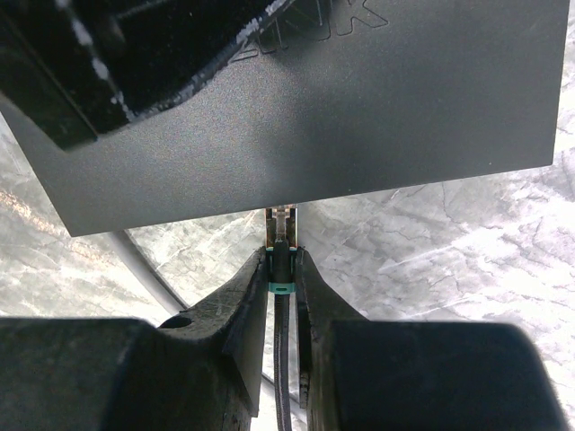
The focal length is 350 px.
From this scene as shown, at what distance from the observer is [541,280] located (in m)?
0.142

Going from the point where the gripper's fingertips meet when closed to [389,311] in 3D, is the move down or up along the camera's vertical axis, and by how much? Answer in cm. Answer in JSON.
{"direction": "down", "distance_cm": 2.5}

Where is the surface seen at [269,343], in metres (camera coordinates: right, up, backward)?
(-0.012, -0.064, -0.174)

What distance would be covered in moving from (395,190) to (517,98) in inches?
2.00

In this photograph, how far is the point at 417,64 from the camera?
90mm

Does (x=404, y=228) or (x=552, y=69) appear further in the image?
(x=404, y=228)

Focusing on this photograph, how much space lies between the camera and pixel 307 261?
12.6cm

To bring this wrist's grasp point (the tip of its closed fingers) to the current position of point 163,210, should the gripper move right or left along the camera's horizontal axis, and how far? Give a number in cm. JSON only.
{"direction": "left", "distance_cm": 3.9}

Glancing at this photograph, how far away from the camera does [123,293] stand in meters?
0.173

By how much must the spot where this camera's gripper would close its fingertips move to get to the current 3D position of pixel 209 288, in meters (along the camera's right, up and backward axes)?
(-0.034, -0.017, -0.015)

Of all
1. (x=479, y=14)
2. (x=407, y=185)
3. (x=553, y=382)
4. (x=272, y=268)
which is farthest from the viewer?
(x=553, y=382)

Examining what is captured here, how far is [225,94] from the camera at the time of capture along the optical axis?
99mm

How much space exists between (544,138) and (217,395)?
102 millimetres

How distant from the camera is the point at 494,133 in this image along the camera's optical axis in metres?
0.096

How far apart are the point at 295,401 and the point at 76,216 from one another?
5.84 inches

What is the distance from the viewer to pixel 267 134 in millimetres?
103

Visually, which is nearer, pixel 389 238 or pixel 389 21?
pixel 389 21

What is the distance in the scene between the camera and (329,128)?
0.329 feet

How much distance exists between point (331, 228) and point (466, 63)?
0.075 metres

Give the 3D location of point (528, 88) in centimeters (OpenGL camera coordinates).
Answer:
(6.0, 3.2, -9.0)

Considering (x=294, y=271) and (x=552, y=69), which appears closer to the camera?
(x=552, y=69)

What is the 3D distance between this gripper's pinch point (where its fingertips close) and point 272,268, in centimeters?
1.3

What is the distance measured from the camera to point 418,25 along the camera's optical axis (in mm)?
86

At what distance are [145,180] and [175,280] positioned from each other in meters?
0.066

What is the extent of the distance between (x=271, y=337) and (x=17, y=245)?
0.424ft

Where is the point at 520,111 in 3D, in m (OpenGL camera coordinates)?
(0.060, 0.027, -0.092)

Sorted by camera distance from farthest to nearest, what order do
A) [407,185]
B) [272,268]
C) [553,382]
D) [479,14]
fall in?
[553,382]
[272,268]
[407,185]
[479,14]
